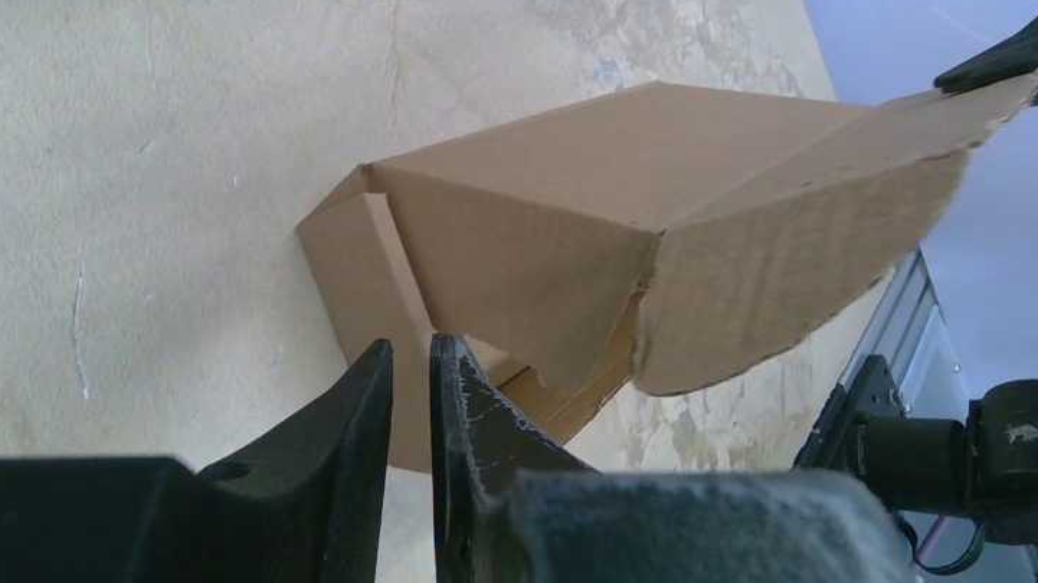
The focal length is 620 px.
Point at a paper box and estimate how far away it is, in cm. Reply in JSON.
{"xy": [639, 233], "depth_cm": 12.5}
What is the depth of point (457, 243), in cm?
16.3
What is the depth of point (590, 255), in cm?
13.5
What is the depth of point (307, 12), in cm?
23.2
